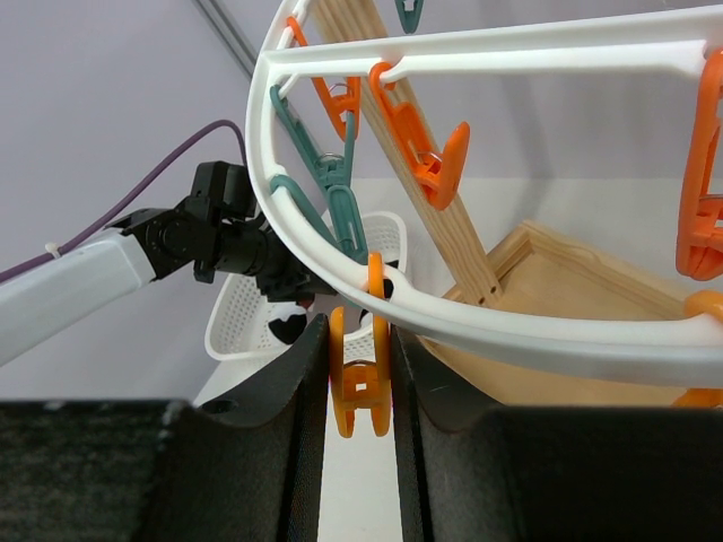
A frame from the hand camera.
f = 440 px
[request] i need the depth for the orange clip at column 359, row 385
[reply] Approximately 150 mm.
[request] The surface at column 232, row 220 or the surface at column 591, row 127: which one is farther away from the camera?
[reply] The surface at column 591, row 127.
